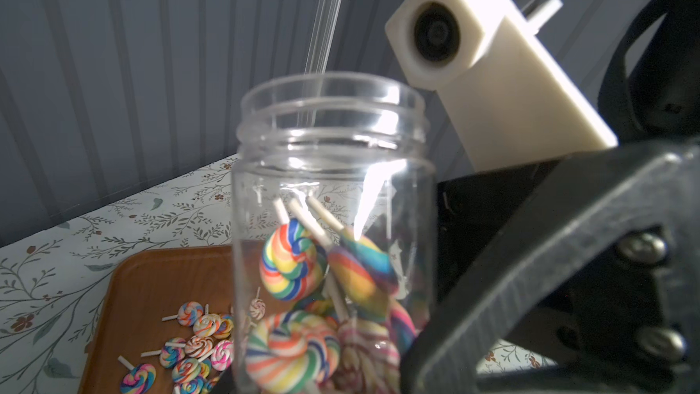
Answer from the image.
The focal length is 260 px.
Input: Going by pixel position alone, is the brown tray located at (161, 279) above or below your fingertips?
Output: above
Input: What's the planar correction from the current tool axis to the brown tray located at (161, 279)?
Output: 21.0 centimetres to the left / 13.6 centimetres down
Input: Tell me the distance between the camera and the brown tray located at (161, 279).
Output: roughly 32.5 centimetres
